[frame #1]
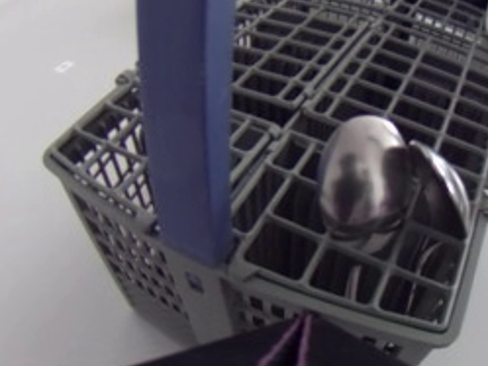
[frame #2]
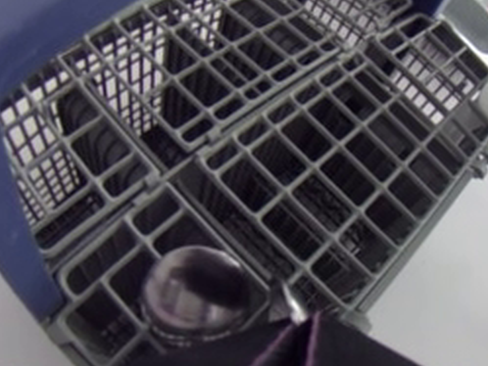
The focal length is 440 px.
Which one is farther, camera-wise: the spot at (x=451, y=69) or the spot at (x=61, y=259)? The spot at (x=451, y=69)
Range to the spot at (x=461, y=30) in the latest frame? About 0.402 m
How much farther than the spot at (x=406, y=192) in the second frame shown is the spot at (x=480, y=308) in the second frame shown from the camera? About 0.110 m
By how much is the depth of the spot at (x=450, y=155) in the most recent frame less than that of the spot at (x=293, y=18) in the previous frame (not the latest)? 0.042 m
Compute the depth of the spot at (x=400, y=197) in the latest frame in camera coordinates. About 0.158 m
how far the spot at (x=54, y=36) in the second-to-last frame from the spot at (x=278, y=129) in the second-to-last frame About 0.425 m
